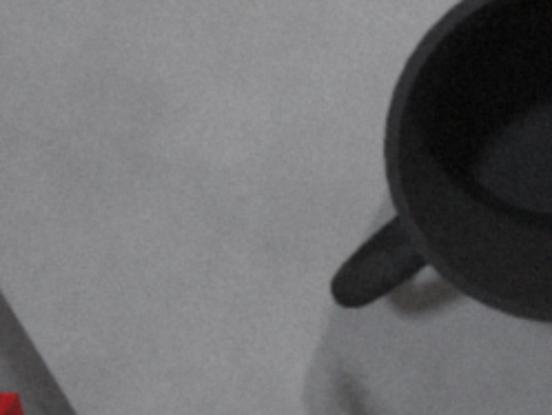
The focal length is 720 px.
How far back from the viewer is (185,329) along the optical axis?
269mm

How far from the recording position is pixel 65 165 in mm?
268

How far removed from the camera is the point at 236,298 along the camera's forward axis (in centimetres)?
25.8

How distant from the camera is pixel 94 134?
26.1 cm

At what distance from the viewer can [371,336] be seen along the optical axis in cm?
24.3

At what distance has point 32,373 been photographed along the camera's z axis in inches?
27.05

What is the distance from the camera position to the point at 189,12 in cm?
23.6

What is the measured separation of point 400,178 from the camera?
145 mm
